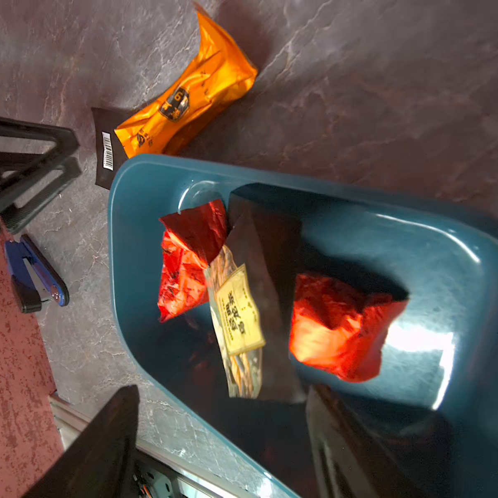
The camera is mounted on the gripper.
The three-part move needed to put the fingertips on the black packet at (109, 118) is 117 millimeters to the left, 67 millimeters up and 252 millimeters forward.
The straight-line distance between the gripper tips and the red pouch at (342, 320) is 87 millimeters.
